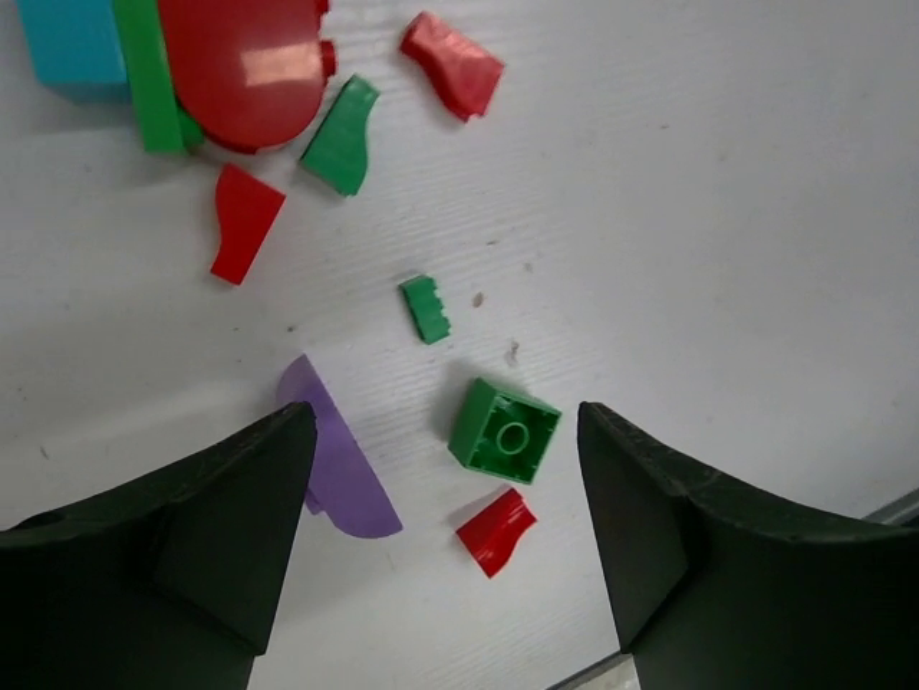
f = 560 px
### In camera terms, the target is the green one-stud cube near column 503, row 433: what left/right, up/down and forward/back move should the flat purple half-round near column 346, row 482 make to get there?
Right: 5.4 centimeters, up: 1.1 centimeters, forward: 3.8 centimeters

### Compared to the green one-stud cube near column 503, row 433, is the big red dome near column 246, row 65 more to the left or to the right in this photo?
Left

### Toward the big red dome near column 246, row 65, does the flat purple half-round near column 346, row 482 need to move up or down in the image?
Up

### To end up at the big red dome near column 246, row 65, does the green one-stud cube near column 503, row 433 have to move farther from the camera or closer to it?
Closer

